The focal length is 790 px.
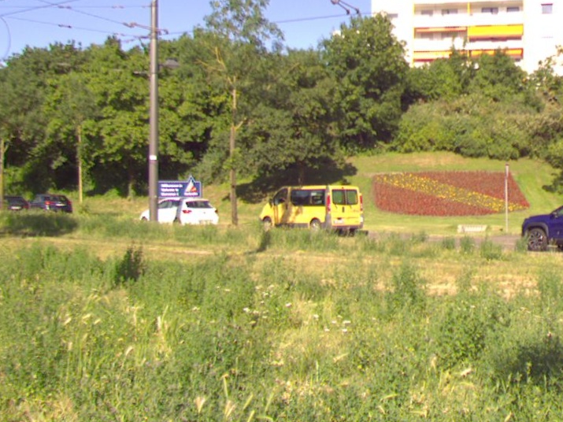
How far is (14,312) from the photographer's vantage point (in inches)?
310

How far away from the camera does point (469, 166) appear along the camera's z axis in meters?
51.1

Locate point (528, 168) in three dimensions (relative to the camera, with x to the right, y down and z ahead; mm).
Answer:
(16328, -2691, 50203)

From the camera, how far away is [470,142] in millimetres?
51463

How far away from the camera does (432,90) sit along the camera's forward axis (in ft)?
189

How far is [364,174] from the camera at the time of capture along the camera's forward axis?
51098 mm

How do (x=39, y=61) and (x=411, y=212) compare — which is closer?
(x=411, y=212)

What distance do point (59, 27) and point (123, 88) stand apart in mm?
27337

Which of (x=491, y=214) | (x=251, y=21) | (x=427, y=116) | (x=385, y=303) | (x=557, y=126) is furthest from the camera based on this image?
(x=427, y=116)

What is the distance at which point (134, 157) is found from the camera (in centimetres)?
5834

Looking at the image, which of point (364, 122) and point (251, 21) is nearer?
point (251, 21)

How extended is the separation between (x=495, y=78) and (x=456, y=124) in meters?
10.5

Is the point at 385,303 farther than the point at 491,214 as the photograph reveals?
No

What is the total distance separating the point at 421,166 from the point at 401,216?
1029cm

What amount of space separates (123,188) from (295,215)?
33.9 m

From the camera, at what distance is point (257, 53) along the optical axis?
2574cm

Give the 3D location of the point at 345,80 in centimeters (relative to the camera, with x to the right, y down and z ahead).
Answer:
(428, -847, 5234)

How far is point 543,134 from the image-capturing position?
51.0 meters

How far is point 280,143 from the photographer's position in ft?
143

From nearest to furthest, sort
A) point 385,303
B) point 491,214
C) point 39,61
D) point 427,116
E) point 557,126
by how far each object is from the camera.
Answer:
point 385,303, point 491,214, point 557,126, point 427,116, point 39,61

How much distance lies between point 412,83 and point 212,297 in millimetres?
50812

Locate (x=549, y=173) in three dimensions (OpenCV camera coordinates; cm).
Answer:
(1749, -234, 4948)

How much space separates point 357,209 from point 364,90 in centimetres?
2407
